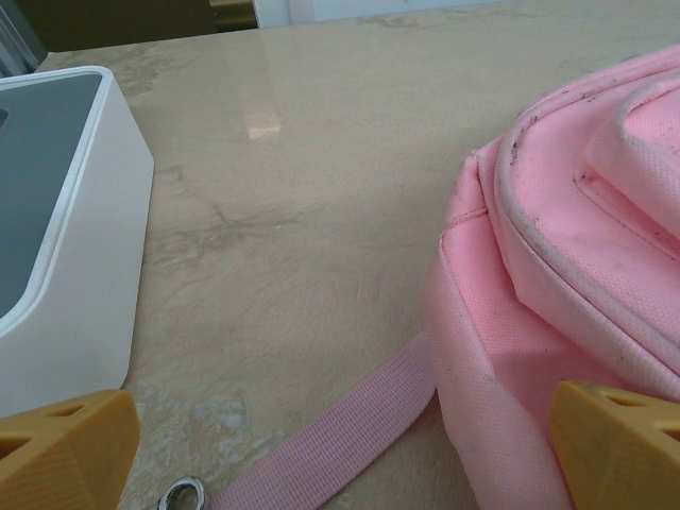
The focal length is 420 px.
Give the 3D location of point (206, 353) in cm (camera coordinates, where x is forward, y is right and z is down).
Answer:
(17.4, -5.4, 4.1)

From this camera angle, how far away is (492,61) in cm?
30.5

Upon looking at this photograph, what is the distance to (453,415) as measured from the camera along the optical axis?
107 millimetres

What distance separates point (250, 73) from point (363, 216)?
0.181 meters

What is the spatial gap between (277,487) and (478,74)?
28.6cm

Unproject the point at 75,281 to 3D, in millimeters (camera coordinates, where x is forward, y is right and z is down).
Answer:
(137, -86, 9)

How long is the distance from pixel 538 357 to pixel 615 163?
5.5cm

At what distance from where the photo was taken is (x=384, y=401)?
0.506ft

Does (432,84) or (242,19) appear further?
(242,19)

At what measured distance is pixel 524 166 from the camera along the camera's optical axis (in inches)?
5.00

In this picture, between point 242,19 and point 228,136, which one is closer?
point 228,136

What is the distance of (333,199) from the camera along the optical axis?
8.87 inches

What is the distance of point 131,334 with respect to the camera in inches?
6.82

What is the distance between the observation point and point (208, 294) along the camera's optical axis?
0.192 metres

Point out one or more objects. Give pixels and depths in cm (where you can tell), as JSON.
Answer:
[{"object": "metal ring", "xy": [183, 494]}, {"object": "pink strap", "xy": [351, 430], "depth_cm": 14.9}, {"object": "backpack", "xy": [574, 266], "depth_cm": 9.9}]

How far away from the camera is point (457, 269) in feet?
0.410

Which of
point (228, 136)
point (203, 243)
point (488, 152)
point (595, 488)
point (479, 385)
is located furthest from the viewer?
point (228, 136)

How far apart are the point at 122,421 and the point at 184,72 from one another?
1.044 feet
